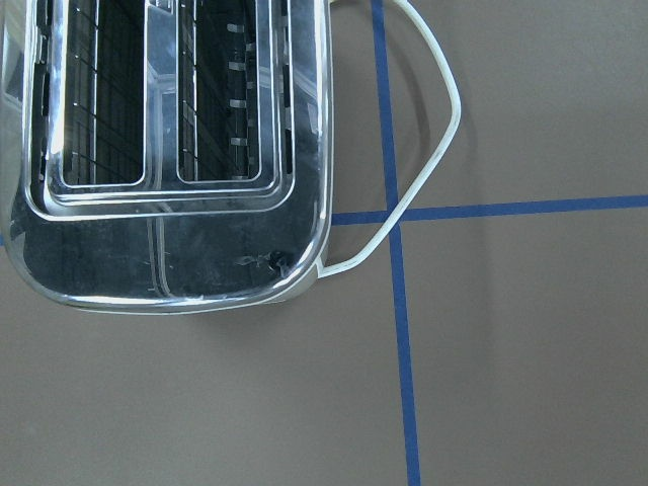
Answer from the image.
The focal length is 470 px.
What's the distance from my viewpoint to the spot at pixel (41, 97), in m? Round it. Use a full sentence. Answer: The spot at pixel (41, 97) sits 0.22 metres from the camera.
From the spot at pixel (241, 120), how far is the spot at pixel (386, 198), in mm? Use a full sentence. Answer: Measured point to point, the spot at pixel (241, 120) and the spot at pixel (386, 198) are 135 millimetres apart.
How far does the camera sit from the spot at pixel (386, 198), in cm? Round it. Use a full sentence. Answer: In this image, the depth of the spot at pixel (386, 198) is roughly 39 centimetres.
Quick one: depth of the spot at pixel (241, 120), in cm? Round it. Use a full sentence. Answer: From the viewpoint of this photo, the spot at pixel (241, 120) is 33 centimetres away.
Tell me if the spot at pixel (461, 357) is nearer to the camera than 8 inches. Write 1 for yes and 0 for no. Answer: 0
